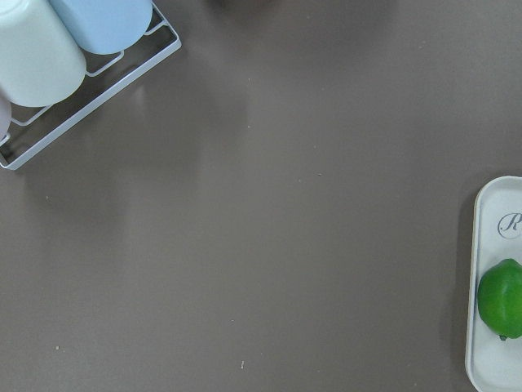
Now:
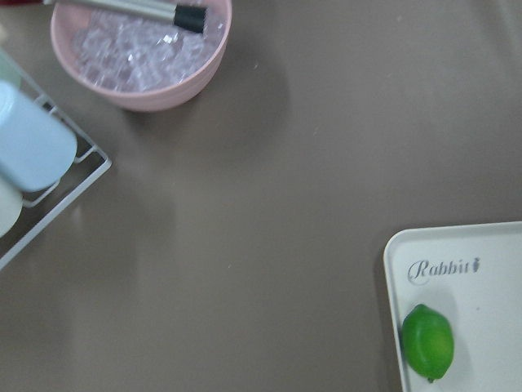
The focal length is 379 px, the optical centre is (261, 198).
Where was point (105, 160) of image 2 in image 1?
[175, 39]
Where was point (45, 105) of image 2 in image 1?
out of view
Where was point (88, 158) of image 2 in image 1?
[157, 32]
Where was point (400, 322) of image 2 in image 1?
[479, 272]
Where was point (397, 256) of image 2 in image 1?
[490, 203]
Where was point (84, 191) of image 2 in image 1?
[149, 70]
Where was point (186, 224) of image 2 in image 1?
[258, 126]
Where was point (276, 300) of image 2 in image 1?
[344, 225]
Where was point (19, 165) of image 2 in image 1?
[90, 16]
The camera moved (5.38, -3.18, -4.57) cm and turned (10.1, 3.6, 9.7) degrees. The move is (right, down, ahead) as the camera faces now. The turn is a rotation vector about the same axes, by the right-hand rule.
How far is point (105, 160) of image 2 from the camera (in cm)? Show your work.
In image 1: (175, 39)
Lens distortion: small
Corrected for the turn = (175, 39) rotated by (-10.1, -3.6, -9.7) degrees = (135, 128)
Parallax in y = 128 - 160 = -32 px
Pixels from centre = 128 - 198 = -70 px
Depth = (focal length * move down - pixels from centre * move ahead) / parallax = (379 * (-3.18) - (-70) * (-4.57)) / (-32) = (-1205.22 - 319.9) / (-32) = -1525.12 / (-32) = 47.7 cm
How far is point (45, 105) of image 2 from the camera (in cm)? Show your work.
In image 1: out of view, so can't triangulate
Estimated depth: about 48.5 cm
